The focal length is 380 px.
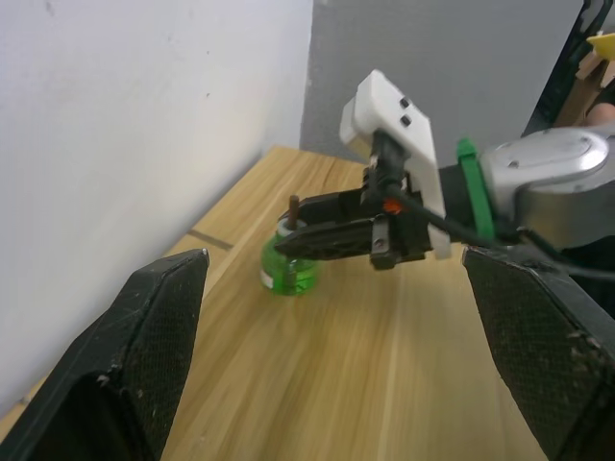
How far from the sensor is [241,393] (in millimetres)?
218

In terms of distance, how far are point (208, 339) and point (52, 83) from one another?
17.1 centimetres

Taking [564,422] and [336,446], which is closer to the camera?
[564,422]

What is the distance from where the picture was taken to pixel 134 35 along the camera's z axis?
0.799 feet

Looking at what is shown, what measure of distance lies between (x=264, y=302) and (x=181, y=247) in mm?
95

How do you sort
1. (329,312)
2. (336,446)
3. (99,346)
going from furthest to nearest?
1. (329,312)
2. (336,446)
3. (99,346)

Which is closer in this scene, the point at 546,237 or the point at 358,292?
the point at 546,237

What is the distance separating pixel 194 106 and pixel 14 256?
0.19 metres

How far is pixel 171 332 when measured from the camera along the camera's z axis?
7.6cm

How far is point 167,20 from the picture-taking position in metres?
0.27

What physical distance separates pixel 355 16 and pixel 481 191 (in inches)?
19.73

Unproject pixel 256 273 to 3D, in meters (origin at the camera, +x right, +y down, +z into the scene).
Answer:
(-0.040, 0.036, 0.301)

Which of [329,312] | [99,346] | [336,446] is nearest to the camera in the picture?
[99,346]

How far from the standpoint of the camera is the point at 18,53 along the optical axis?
17.7 centimetres

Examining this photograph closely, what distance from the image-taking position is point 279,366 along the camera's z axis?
234mm

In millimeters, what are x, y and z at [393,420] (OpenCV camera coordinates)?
(49, 108, 212)

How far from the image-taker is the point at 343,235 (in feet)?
0.78

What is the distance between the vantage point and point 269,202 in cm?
39.1

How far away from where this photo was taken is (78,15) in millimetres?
202

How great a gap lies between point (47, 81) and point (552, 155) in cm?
26.8

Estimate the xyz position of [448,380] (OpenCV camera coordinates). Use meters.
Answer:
(0.088, 0.095, 0.235)
